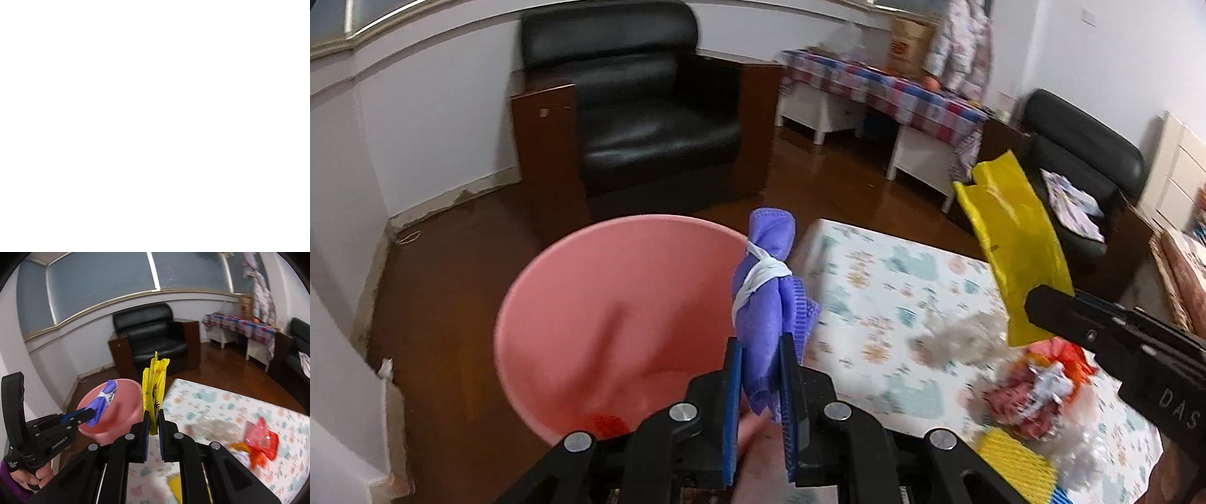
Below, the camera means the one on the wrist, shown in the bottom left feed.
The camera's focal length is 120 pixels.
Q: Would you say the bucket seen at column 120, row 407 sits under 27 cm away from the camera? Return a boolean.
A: false
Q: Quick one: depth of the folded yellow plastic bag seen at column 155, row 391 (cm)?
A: ~12.7 cm
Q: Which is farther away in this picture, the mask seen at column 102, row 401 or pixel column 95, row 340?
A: pixel column 95, row 340
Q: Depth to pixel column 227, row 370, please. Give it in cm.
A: ~116.7 cm
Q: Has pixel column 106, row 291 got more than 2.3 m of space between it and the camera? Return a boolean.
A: false
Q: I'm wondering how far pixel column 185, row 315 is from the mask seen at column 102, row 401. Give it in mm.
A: ~1899 mm
